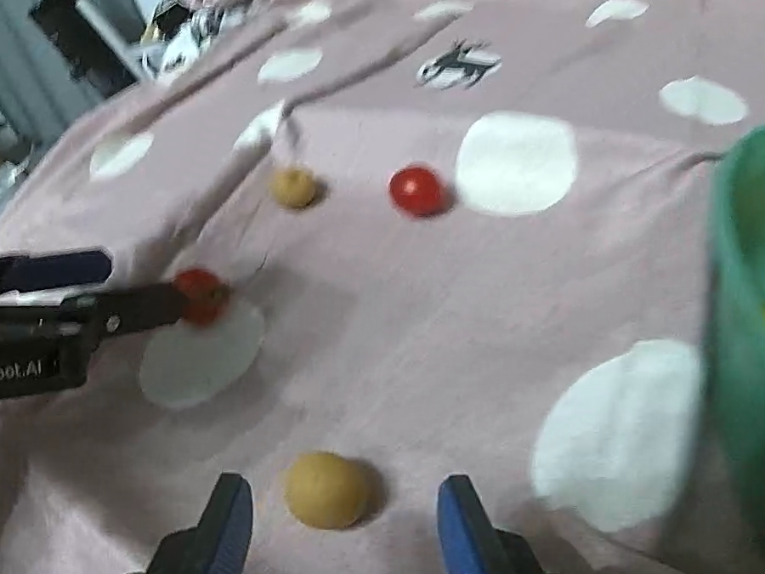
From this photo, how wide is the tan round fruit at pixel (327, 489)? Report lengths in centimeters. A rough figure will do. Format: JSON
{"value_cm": 3}
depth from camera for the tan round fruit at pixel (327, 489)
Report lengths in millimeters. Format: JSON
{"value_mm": 167}
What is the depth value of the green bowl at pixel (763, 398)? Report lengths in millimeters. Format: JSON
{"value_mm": 97}
